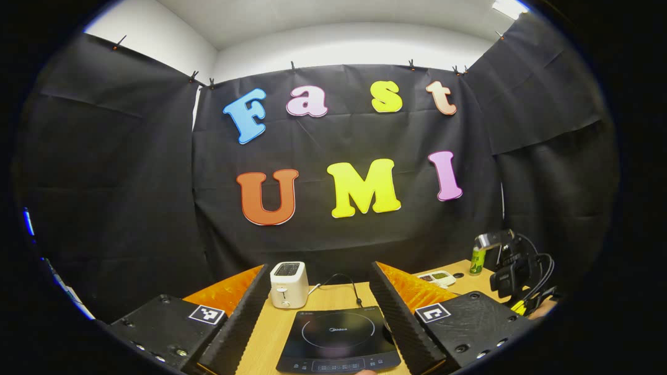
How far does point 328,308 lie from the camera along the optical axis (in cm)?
59.4

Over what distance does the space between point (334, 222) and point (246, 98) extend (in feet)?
2.986

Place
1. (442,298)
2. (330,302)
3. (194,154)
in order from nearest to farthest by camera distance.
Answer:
(442,298), (330,302), (194,154)

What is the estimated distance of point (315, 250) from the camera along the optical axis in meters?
0.900

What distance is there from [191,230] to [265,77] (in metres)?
1.061

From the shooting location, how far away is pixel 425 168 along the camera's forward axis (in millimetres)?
956

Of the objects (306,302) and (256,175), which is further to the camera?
(256,175)

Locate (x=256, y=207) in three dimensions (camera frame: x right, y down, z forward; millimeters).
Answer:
(-371, 114, 902)

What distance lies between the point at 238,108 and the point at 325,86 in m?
0.519

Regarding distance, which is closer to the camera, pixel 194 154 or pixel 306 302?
pixel 306 302

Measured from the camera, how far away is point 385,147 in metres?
0.984

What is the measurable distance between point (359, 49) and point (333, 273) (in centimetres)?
195.9

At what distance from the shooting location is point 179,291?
575 millimetres

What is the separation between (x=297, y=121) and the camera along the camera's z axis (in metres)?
0.960

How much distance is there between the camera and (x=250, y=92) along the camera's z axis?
952mm

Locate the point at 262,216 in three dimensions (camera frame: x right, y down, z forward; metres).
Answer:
(-0.340, 0.161, 0.901)

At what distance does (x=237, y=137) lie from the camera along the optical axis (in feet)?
3.069

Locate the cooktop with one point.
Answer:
[334, 338]
